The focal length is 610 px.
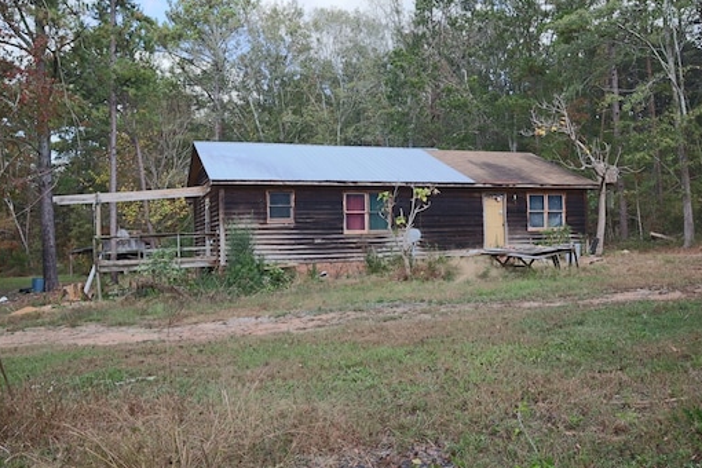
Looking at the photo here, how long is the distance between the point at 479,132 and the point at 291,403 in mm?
32075

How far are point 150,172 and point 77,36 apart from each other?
31756mm

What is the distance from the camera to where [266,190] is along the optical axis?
1911 centimetres

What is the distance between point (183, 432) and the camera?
384cm

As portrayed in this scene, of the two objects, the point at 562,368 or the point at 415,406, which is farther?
the point at 562,368

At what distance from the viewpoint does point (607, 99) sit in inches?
1018

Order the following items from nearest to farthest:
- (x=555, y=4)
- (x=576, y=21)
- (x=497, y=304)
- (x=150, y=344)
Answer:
(x=150, y=344), (x=497, y=304), (x=576, y=21), (x=555, y=4)

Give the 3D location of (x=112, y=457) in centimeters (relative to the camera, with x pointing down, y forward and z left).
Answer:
(125, 342, 133)

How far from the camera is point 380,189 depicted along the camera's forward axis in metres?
20.5

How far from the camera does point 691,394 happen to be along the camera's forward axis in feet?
14.8

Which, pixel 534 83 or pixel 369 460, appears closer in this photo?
pixel 369 460

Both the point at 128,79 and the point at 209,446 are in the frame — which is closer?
the point at 209,446

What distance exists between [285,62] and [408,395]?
37.8 meters

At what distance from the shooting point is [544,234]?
22.6m

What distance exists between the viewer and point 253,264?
17.5 metres

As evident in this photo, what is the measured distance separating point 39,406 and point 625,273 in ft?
46.2

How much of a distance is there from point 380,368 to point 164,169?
102 ft

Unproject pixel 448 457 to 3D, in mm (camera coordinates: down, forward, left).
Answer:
(1441, 3910, -625)

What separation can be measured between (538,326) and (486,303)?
3.34 metres

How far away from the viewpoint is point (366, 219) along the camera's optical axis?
67.5 feet

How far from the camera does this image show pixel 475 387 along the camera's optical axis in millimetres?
5329

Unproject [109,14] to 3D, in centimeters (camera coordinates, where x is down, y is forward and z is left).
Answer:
(-831, 2307, 914)

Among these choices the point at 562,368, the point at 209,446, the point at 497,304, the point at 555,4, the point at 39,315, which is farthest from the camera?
the point at 555,4
